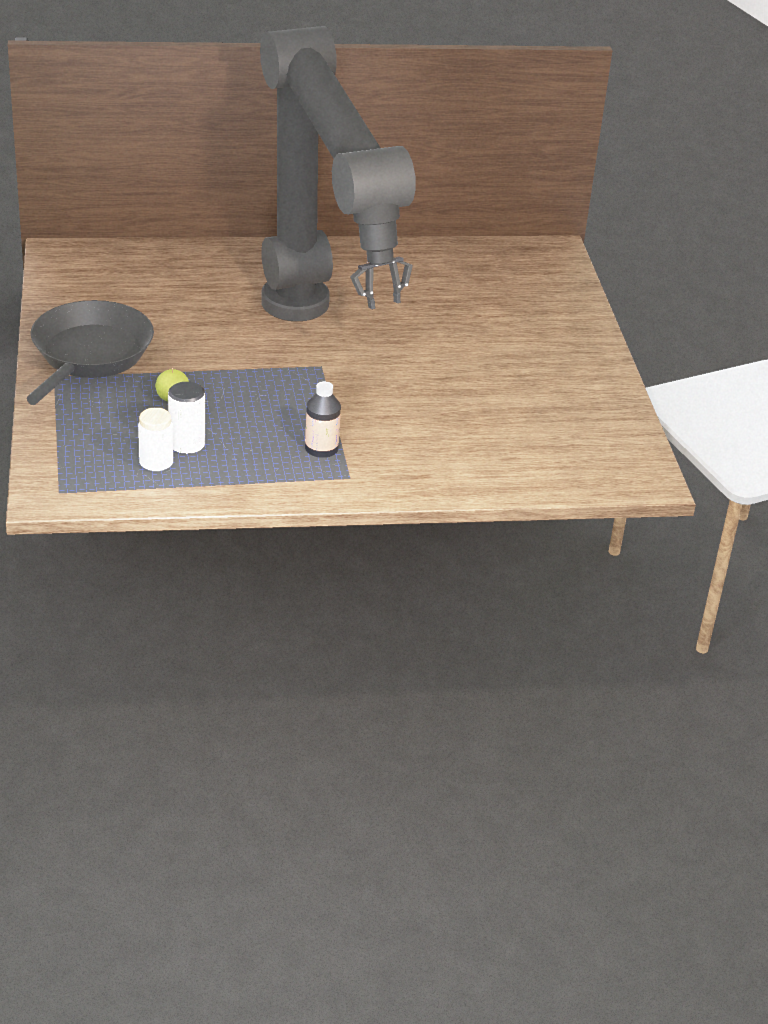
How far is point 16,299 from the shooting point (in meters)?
5.06

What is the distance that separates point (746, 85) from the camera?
657.5cm

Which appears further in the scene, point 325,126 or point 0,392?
point 0,392

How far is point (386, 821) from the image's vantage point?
356.9 cm

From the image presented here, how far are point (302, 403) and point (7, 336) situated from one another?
69.30 inches

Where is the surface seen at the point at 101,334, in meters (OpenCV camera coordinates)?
(-0.567, -0.356, 3.548)

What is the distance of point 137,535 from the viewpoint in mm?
4244

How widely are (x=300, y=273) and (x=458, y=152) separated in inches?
20.31

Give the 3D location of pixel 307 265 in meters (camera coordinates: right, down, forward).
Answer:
(-0.155, -0.500, 3.586)

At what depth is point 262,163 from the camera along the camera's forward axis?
3805 mm

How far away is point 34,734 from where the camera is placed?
369.9cm

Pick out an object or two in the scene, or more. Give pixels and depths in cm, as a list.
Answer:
- bottle (323, 422): 322.2 cm
- jar (155, 439): 315.4 cm

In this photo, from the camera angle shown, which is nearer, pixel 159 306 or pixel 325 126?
pixel 325 126

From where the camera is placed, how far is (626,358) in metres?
3.61

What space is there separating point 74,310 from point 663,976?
1734mm

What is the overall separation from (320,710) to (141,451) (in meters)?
0.88

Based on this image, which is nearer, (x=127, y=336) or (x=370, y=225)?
(x=370, y=225)

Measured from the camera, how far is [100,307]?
357.2 centimetres
